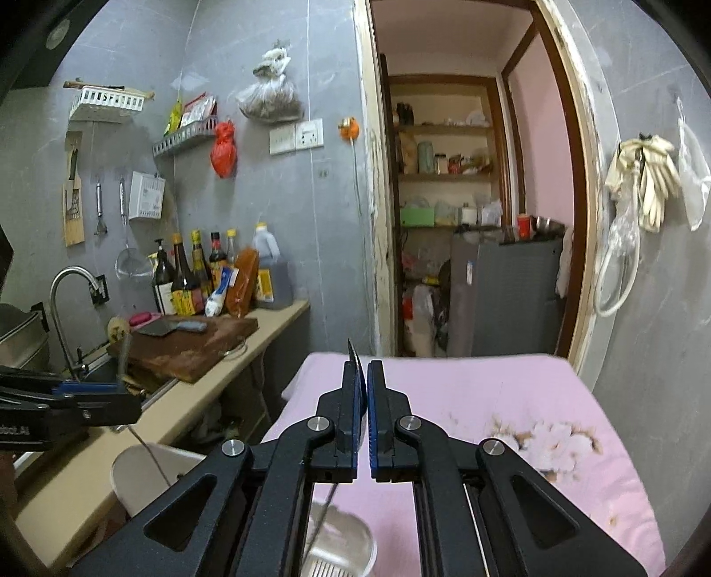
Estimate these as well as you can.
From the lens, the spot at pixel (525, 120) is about 1204 millimetres away.
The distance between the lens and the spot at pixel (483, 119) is 1551 millimetres.
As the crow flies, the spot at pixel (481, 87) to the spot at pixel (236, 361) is 2332 millimetres.
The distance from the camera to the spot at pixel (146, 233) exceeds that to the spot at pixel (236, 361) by 211 millimetres.
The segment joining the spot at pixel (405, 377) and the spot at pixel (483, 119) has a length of 2048 millimetres.
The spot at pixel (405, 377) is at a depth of 422 millimetres.
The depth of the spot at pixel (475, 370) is 417 millimetres.
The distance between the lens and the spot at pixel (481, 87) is 1456 millimetres.
